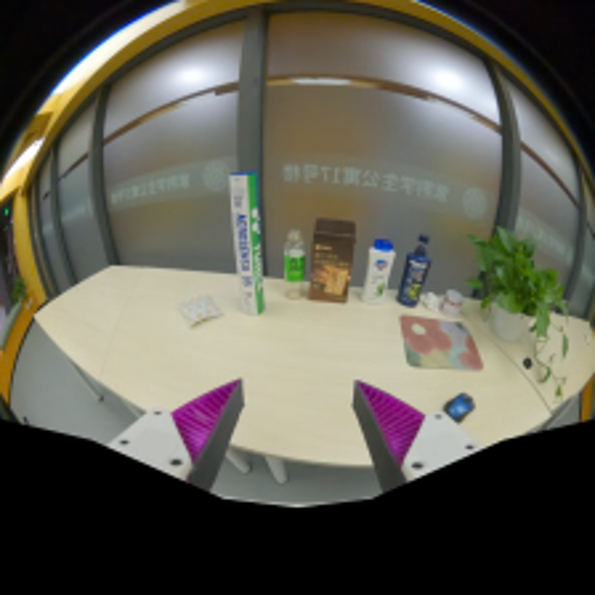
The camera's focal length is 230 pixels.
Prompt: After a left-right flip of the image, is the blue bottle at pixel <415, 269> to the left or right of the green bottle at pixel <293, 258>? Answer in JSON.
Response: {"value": "left"}

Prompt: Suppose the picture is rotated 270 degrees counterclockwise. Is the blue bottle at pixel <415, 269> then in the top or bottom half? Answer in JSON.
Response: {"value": "bottom"}

